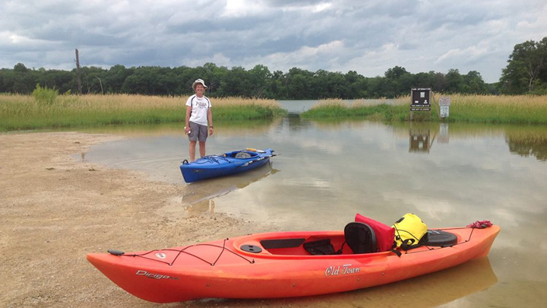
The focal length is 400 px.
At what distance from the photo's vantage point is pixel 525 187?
24.6 ft

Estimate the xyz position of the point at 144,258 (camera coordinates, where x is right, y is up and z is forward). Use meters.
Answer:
(-1.05, -0.85, 3.28)

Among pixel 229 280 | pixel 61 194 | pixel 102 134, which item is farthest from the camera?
pixel 102 134

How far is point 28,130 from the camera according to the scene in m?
18.6

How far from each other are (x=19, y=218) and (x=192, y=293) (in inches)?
141

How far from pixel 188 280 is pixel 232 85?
64305mm

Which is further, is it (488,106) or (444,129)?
(488,106)

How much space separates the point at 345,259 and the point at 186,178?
473 centimetres

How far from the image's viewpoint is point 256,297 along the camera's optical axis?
3500mm

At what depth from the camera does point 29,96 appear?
24.7 meters

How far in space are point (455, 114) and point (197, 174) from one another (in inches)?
788

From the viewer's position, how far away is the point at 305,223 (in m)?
5.54

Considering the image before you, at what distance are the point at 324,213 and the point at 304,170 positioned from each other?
3273 millimetres

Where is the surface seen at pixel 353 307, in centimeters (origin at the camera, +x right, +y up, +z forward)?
(71, -136, 358)

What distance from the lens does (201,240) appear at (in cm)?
486

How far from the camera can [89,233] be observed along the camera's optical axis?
16.5 ft

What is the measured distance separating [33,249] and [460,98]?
2642 centimetres

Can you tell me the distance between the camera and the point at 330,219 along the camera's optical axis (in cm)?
570

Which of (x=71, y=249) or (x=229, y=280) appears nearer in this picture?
(x=229, y=280)

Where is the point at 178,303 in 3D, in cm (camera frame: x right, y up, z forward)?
(-85, -134, 362)

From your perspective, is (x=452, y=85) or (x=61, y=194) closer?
(x=61, y=194)

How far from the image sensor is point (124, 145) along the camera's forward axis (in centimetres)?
1345

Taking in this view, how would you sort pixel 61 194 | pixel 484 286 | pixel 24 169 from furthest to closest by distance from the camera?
pixel 24 169
pixel 61 194
pixel 484 286
